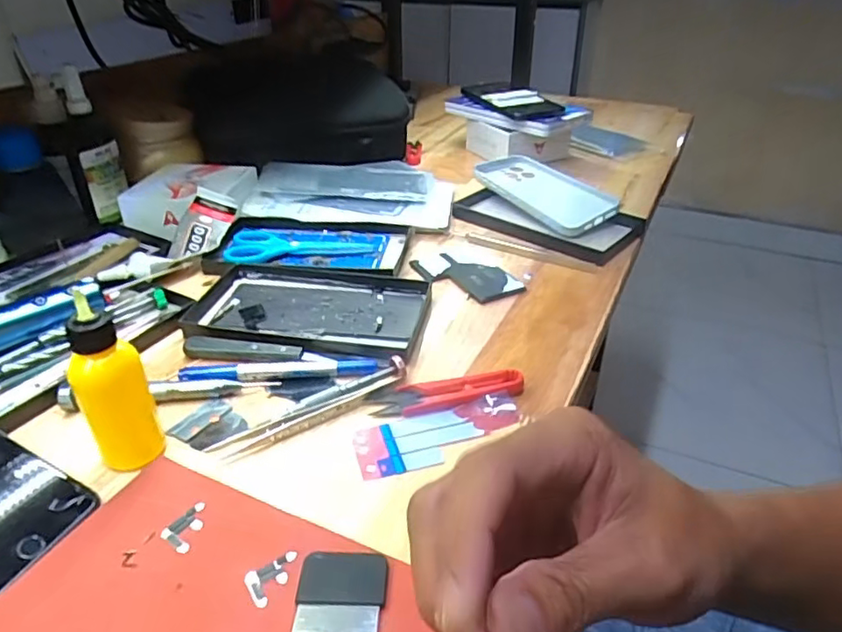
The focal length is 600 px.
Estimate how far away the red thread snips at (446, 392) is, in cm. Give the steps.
Edges: (369, 403), (524, 380)
Actual size ≈ 10.2 cm
Size in pixels = √((524 − 369)² + (403 − 380)²) = 157 px
Depth = focal length × actual size / size in pixels = 600 × 10.2 / 157 = 39.0 cm
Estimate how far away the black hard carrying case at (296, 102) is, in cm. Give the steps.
Edges: (190, 112), (409, 105)
Actual size ≈ 27.2 cm
Size in pixels = √((409 − 190)² + (112 − 105)²) = 219 px
Depth = focal length × actual size / size in pixels = 600 × 27.2 / 219 = 74.5 cm
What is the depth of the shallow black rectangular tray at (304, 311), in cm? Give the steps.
Edges: (195, 303), (425, 326)
Actual size ≈ 18.5 cm
Size in pixels = √((425 − 195)² + (326 − 303)²) = 231 px
Depth = focal length × actual size / size in pixels = 600 × 18.5 / 231 = 48.1 cm
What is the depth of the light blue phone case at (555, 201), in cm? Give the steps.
Edges: (477, 164), (601, 224)
Actual size ≈ 15.2 cm
Size in pixels = √((601 − 477)² + (224 − 164)²) = 138 px
Depth = focal length × actual size / size in pixels = 600 × 15.2 / 138 = 66.1 cm
